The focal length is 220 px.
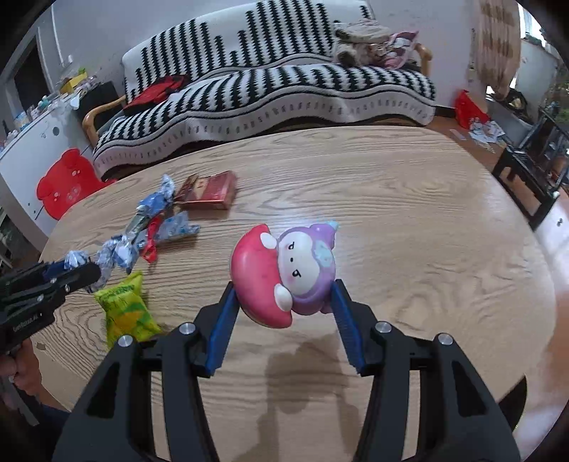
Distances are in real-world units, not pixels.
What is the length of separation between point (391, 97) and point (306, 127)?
375mm

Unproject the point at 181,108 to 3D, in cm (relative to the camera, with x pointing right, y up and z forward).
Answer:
(-40.1, 48.2, 67.0)

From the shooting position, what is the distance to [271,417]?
0.451 feet

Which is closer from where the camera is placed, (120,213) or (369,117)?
(120,213)

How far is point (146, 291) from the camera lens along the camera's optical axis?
0.230m

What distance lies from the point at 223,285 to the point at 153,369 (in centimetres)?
16.5

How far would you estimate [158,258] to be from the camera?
0.259 meters

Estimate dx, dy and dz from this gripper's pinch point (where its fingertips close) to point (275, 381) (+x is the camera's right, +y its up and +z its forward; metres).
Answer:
(-0.010, -0.094, 0.030)

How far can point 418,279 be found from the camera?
0.648 ft

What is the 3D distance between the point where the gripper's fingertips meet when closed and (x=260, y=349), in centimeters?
9.0

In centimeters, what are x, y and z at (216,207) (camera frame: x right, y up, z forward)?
(-9.5, 3.6, 28.9)

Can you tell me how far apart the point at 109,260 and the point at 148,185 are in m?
0.297

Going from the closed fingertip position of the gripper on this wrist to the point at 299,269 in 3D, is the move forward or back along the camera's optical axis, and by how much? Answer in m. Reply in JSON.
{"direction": "back", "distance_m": 0.019}

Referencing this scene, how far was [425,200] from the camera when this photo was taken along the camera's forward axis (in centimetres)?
26.1

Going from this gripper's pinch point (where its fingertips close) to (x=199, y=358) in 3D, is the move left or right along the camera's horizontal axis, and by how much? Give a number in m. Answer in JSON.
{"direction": "left", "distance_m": 0.031}

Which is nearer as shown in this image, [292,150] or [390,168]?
[390,168]

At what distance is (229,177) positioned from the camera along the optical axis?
296 mm

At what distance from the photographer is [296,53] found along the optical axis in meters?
0.880

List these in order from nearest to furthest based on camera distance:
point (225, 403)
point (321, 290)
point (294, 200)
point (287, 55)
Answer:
point (321, 290) < point (225, 403) < point (294, 200) < point (287, 55)

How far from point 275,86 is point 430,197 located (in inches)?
25.96

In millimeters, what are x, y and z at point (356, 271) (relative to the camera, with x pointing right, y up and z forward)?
(73, -40, 216)

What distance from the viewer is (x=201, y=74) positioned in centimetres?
90.4

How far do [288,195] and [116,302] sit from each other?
0.257 metres

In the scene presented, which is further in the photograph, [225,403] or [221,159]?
[221,159]

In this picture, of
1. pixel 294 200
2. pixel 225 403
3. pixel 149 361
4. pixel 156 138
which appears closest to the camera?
pixel 149 361

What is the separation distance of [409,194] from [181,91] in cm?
103.3

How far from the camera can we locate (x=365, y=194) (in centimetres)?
28.1
